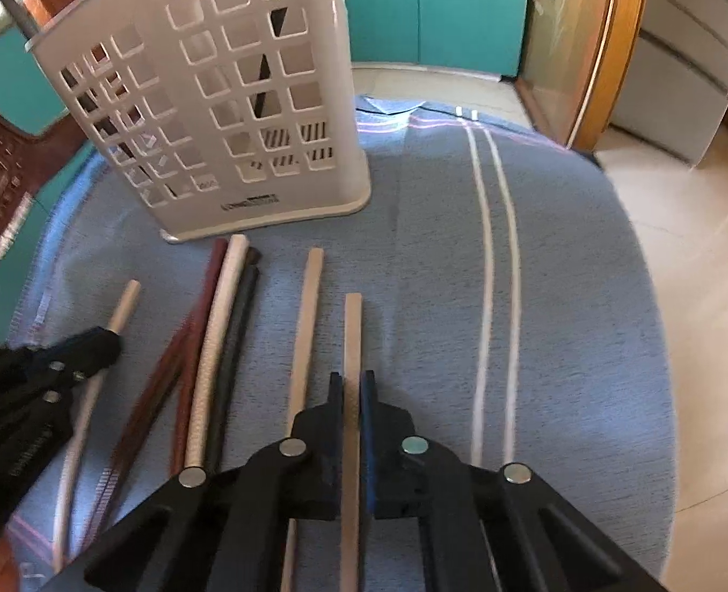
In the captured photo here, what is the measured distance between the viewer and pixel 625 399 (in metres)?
0.10

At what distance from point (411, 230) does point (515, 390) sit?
0.09 meters

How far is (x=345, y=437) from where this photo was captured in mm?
116

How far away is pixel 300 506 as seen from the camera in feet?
0.21

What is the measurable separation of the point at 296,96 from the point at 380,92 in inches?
45.67

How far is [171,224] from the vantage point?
171 millimetres

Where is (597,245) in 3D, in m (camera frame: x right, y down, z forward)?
(0.122, -0.027, 0.140)

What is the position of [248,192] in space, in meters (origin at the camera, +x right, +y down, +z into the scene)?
(-0.060, -0.054, 0.159)

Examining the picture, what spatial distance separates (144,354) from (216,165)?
0.10 m

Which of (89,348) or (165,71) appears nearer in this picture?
(165,71)

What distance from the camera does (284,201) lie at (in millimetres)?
167

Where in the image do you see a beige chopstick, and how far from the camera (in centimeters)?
(352, 337), 13.6 centimeters

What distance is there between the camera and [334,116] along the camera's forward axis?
0.13m

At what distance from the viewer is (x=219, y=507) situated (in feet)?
0.20

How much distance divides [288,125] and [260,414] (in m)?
0.12

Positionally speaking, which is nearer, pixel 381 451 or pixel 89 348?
pixel 381 451

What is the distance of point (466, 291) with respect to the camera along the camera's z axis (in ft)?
0.46

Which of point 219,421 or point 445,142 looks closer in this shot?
point 219,421
